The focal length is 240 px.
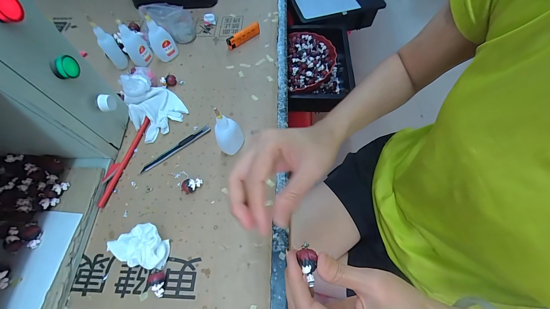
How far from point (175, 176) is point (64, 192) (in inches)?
6.44

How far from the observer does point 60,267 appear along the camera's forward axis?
1.038ft

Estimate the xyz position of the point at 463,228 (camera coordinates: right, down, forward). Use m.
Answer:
(0.203, 0.080, 0.257)

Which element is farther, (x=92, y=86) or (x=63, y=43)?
(x=92, y=86)

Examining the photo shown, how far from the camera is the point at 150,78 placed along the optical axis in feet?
1.510

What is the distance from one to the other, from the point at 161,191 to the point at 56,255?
0.149 meters

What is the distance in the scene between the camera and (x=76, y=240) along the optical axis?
0.332 m

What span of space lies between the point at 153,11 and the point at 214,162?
1.395ft

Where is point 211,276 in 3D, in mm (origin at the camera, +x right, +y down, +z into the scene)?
(-83, 161, 314)

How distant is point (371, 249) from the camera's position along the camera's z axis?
44.7 cm

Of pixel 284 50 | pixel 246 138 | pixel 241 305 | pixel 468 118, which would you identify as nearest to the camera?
pixel 468 118

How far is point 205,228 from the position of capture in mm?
344

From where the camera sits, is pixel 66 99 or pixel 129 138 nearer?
pixel 66 99

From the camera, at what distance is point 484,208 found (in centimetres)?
22.3

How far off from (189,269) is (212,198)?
9.9cm

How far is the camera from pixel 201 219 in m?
0.350

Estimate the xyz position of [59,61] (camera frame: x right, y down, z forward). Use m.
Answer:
(-0.265, -0.114, 0.293)

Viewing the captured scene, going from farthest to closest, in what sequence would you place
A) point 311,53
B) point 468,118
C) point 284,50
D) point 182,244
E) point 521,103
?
1. point 311,53
2. point 284,50
3. point 182,244
4. point 468,118
5. point 521,103

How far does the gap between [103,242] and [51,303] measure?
8.1 centimetres

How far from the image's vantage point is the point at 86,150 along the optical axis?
0.378 meters

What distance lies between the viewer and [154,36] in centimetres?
47.6

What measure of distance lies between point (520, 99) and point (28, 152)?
618 millimetres

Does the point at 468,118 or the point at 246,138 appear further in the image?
the point at 246,138
